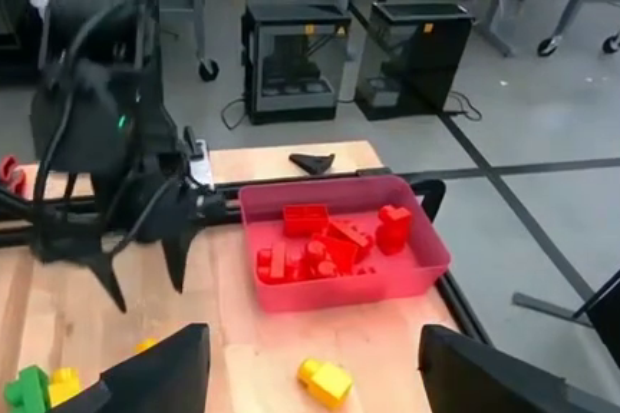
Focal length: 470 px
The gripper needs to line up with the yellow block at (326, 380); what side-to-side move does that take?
4.4 centimeters right

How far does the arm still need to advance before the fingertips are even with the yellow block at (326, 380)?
approximately 33.2 centimeters

